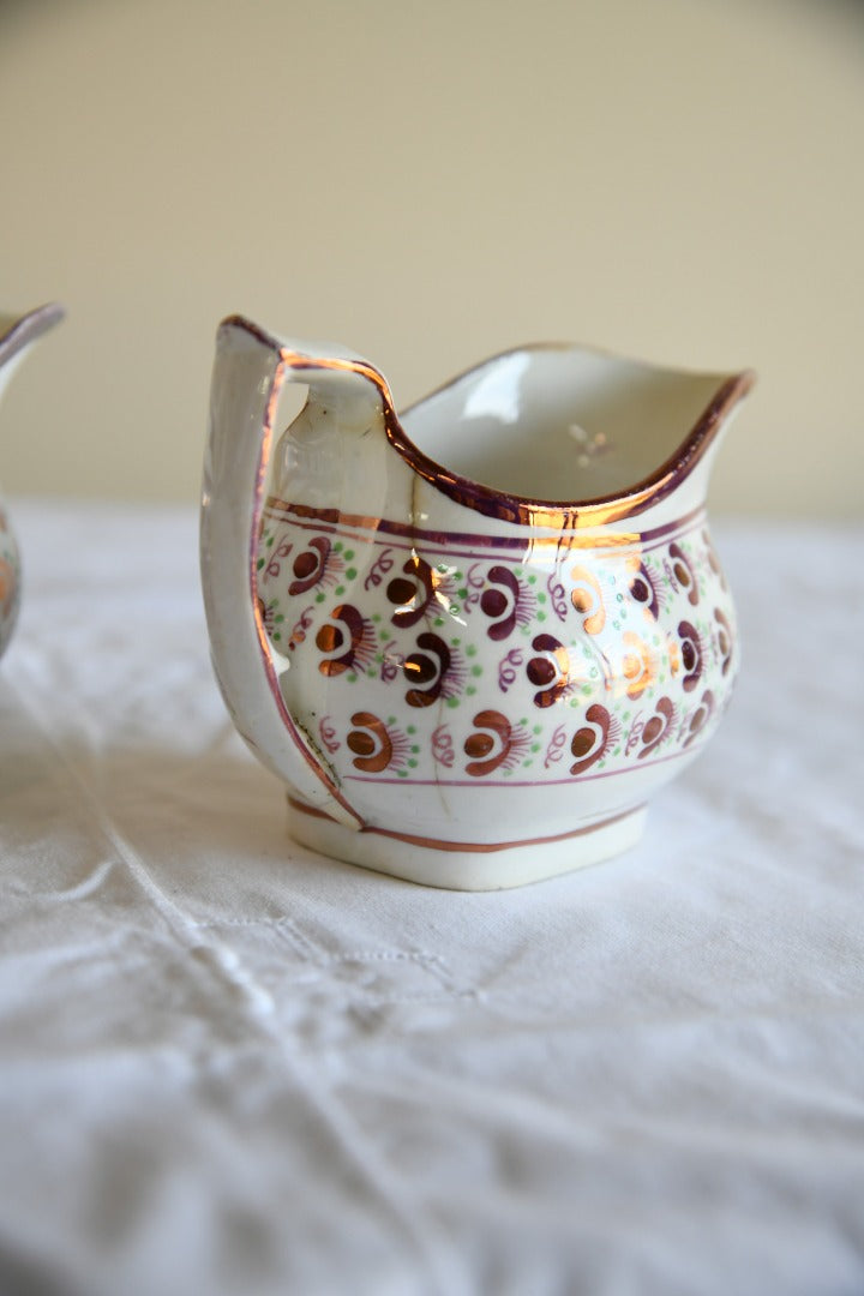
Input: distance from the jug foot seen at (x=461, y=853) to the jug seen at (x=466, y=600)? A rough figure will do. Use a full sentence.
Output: Measured in 3D, the distance from the jug foot seen at (x=461, y=853) to the jug seen at (x=466, y=600) is 5 cm.
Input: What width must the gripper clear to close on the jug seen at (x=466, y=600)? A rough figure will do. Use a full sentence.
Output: For the jug seen at (x=466, y=600), the width is 12 cm.
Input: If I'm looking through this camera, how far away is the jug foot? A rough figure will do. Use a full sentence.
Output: In this image, the depth of the jug foot is roughly 39 cm.
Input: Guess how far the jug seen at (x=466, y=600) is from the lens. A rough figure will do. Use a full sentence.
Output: The distance between the lens and the jug seen at (x=466, y=600) is 37 cm.
